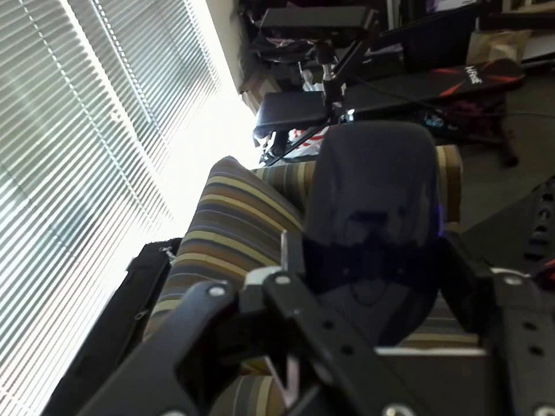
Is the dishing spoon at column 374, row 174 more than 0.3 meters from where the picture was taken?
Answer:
no
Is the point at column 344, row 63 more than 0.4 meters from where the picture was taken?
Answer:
yes
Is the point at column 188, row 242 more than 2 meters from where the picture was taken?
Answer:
no
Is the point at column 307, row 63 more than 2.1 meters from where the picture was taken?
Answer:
yes
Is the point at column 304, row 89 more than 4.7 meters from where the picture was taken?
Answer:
no
